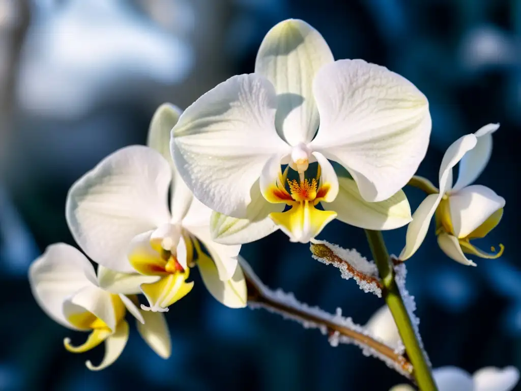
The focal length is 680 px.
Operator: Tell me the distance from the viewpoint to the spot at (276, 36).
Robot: Somewhere near 26.0 centimetres.
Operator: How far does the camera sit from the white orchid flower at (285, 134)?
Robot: It's roughly 26.7 centimetres from the lens.
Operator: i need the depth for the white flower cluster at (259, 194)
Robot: Close to 25.7 centimetres.
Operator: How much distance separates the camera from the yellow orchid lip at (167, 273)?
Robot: It's roughly 27.4 centimetres from the lens.
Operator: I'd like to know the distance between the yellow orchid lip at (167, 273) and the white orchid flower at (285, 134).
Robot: 7.4 centimetres or so.
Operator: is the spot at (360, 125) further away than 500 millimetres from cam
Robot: no
